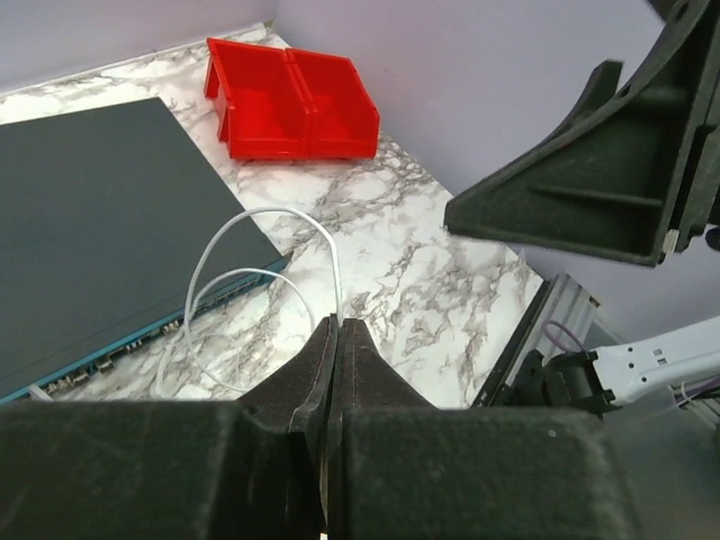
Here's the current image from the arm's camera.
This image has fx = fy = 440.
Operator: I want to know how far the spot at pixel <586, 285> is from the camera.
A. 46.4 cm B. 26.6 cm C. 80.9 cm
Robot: C
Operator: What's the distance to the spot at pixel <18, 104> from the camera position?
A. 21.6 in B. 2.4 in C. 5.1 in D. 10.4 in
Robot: A
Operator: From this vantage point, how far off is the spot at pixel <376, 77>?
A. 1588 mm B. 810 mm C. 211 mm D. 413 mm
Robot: B
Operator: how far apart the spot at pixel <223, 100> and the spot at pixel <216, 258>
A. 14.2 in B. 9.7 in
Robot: B
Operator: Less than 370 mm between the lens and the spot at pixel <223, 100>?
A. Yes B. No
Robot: B
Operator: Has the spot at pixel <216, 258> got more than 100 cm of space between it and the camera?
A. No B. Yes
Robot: A
